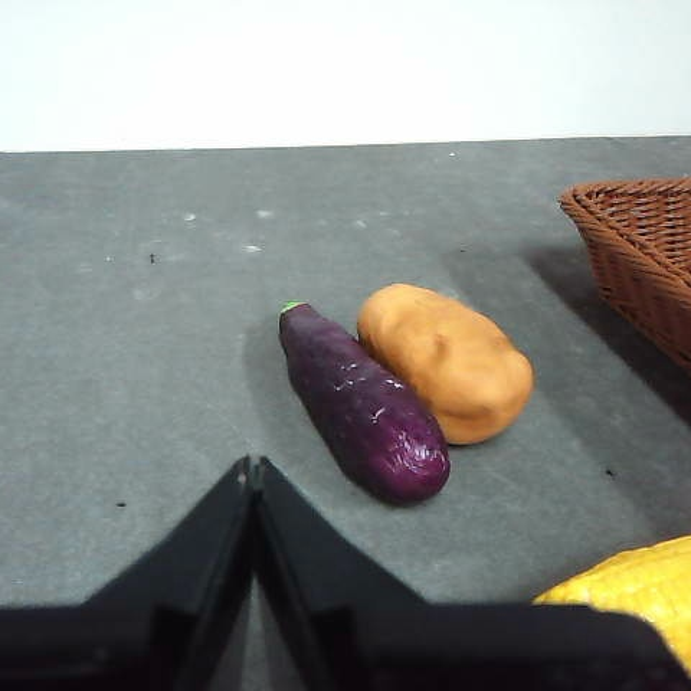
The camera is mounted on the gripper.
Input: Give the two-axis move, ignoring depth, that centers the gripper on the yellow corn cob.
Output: Right 12.6 cm, then down 7.1 cm.
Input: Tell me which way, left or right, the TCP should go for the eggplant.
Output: Right.
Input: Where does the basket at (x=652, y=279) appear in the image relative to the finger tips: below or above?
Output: Above.
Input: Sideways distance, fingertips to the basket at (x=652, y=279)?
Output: Right 20.9 cm.
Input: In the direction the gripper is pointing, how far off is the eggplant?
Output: 12.3 cm.
